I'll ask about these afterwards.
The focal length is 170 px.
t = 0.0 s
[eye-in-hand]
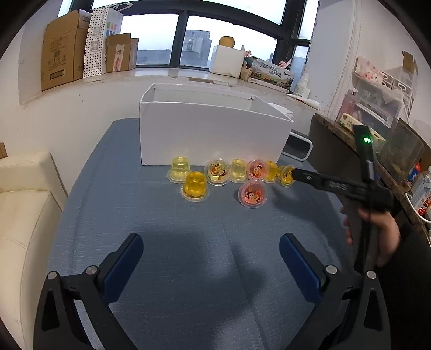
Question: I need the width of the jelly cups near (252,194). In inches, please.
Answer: Roughly 1.7 in

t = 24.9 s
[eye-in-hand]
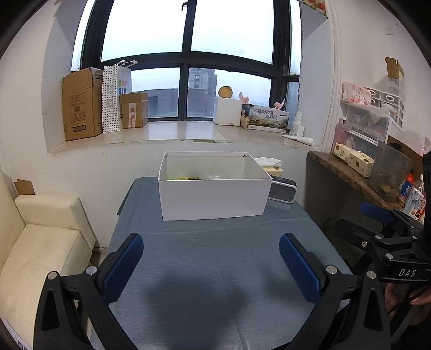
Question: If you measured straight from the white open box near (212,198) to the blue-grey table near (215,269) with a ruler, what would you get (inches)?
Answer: Roughly 6.7 in

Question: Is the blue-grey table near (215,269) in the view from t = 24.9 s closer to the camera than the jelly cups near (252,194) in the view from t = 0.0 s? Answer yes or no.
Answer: No

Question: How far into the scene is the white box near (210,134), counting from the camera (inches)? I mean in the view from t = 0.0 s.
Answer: Roughly 10.7 in

